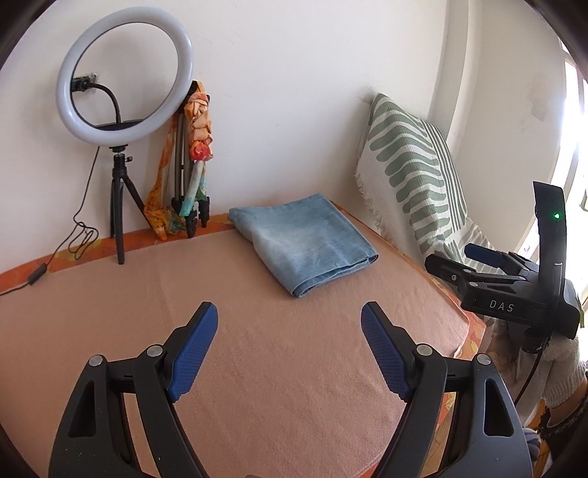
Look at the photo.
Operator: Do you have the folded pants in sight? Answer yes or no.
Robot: yes
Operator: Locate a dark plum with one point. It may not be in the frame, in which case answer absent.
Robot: absent
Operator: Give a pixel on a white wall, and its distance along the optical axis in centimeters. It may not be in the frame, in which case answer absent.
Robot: 294,74, 42.5 cm
